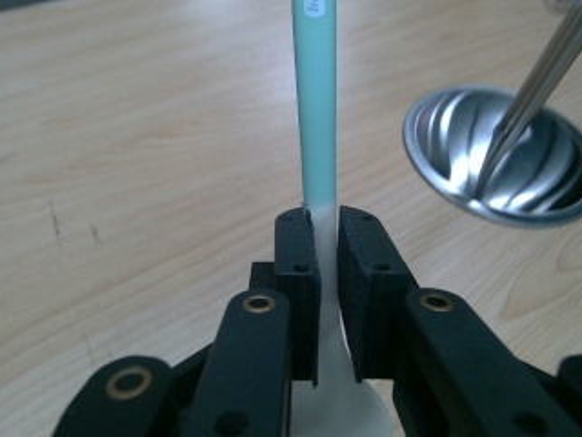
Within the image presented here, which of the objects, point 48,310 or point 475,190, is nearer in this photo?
point 48,310

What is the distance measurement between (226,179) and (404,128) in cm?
14.5

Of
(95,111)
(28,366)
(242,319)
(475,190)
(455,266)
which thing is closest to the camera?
(242,319)

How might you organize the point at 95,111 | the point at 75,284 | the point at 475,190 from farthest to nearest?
the point at 95,111
the point at 475,190
the point at 75,284

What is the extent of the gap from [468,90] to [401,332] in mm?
326

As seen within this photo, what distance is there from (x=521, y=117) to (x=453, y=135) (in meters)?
0.046

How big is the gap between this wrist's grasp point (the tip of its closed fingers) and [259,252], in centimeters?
13.2

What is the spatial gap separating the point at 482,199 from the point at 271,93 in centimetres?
18.2

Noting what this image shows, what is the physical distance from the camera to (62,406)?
18.8 cm

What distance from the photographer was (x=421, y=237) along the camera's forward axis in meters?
0.256

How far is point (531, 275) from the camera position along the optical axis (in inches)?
9.60

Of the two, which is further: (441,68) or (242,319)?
(441,68)

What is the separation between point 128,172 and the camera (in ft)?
0.895

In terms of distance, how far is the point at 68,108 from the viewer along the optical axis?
307 mm

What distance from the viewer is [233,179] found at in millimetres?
275

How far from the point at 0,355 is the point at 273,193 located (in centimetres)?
17.8

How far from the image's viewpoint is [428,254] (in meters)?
0.249

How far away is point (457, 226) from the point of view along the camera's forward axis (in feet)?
0.861

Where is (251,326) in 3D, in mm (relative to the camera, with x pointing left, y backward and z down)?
(6, -64, 18)

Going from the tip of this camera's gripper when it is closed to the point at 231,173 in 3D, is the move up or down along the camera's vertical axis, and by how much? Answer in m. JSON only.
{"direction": "up", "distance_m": 0.039}

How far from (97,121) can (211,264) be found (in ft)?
0.519

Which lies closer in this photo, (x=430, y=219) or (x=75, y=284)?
(x=75, y=284)

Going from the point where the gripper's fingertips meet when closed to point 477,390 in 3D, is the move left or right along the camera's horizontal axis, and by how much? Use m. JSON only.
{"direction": "right", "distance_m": 0.017}

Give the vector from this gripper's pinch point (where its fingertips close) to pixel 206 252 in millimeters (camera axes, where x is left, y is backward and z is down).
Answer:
(59, -127, 13)

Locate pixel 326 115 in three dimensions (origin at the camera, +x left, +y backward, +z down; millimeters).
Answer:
(-8, -93, -24)

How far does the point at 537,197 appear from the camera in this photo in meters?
0.274

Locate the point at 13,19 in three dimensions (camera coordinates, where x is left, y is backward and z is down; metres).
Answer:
(0.270, -0.375, -0.194)
